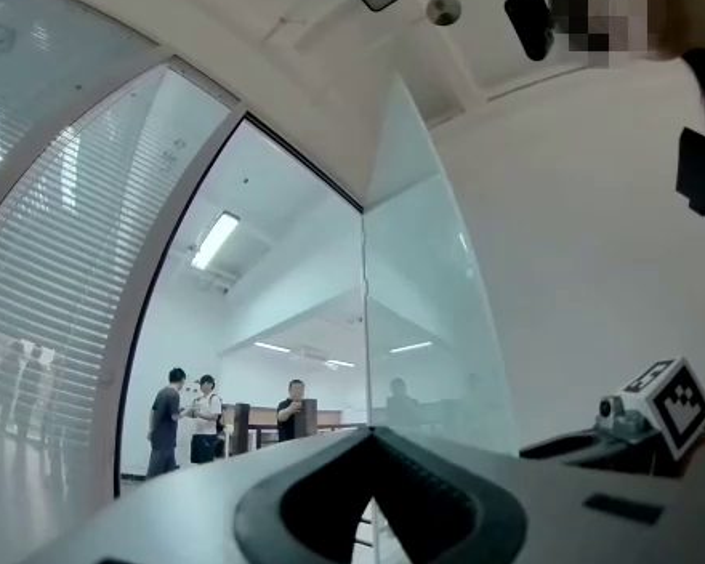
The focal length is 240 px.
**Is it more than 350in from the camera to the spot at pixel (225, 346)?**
Nope

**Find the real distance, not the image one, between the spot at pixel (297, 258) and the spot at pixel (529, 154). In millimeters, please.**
About 2575mm apart.

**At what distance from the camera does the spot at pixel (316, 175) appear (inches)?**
The depth is 52.1in.

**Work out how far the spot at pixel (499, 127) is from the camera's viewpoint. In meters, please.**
Maybe 1.619m.

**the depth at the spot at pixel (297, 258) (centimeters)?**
It's 299.0cm away.

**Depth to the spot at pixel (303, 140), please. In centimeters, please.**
It's 126.1cm away.

